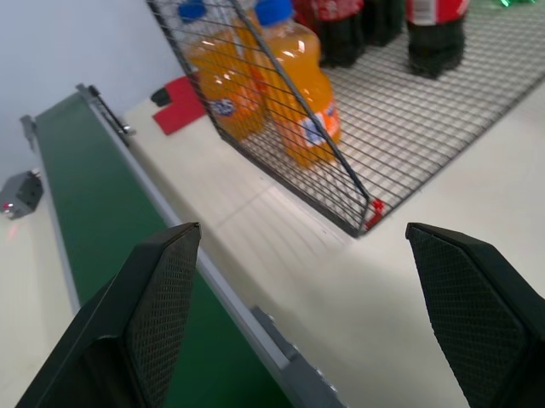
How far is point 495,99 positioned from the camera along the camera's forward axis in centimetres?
33.5

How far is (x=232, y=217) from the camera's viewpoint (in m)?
0.346

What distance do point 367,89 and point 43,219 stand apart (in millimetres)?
470

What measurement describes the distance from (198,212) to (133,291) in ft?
1.010

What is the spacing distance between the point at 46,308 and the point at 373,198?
13.86 inches

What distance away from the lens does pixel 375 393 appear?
203 millimetres

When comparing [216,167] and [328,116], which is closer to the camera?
[328,116]

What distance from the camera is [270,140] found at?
0.406 m

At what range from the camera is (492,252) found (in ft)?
0.245

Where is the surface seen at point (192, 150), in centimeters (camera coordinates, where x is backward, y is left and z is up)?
(-45.0, 10.6, 7.3)

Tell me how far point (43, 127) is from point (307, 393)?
543 millimetres

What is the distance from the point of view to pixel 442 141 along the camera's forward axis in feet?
1.051

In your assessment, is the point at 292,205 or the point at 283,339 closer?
the point at 283,339

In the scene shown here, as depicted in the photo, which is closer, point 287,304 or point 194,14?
point 287,304

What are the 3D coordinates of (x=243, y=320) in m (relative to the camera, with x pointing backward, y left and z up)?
(-0.184, 0.016, -0.063)

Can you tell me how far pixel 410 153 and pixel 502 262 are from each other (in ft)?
0.894

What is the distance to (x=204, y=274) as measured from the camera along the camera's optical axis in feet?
0.700

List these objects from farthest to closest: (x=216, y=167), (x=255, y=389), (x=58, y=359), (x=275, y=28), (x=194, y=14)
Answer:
(x=216, y=167) > (x=194, y=14) > (x=275, y=28) > (x=255, y=389) > (x=58, y=359)

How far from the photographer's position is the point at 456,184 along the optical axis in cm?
28.4

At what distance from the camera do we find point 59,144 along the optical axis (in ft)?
1.432

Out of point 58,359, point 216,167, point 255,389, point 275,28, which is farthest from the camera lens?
point 216,167

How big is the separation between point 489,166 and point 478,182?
0.82 inches

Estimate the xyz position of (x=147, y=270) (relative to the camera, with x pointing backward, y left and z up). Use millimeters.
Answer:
(-69, 26, -14)
